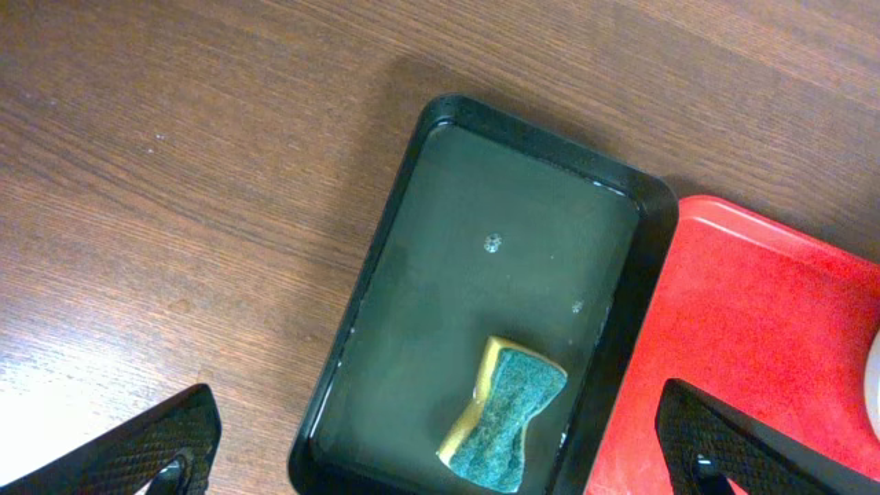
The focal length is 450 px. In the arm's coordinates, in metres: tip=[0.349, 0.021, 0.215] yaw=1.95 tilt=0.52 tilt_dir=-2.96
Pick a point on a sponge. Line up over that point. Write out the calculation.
Sponge: pixel (520, 378)
Spot straight below the gripper: (403, 313)
Gap right in the image ≈ 0.077 m
Gap up in the image ≈ -0.041 m
Image right, in the arm's axes = (cos(yaw), sin(yaw)) = (cos(1.95), sin(1.95)) = (-0.370, 0.929)
Image up, in the arm's axes = (-sin(yaw), cos(yaw)) = (-0.929, -0.370)
Move = gap right × image right + gap up × image up = 0.077 × (-0.370, 0.929) + (-0.041) × (-0.929, -0.370) = (0.010, 0.087) m
Goal = tip + move = (0.349, 0.021) + (0.010, 0.087) = (0.359, 0.108) m
Length of the move = √(0.010² + 0.087²) = 0.088 m
Lined up before the move (within 0.02 m)? 0.088 ≥ 0.02, so no
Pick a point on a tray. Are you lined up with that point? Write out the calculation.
Tray: pixel (762, 323)
Spot straight below the gripper: (403, 313)
Gap right in the image ≈ 0.283 m
Gap up in the image ≈ -0.008 m
Image right, in the arm's axes = (cos(yaw), sin(yaw)) = (cos(1.95), sin(1.95)) = (-0.370, 0.929)
Image up, in the arm's axes = (-sin(yaw), cos(yaw)) = (-0.929, -0.370)
Move = gap right × image right + gap up × image up = 0.283 × (-0.370, 0.929) + (-0.008) × (-0.929, -0.370) = (-0.097, 0.266) m
Goal = tip + move = (0.349, 0.021) + (-0.097, 0.266) = (0.252, 0.287) m
Length of the move = √((-0.097)² + 0.266²) = 0.283 m
Lined up (within 0.02 m)? 0.283 ≥ 0.02, so no
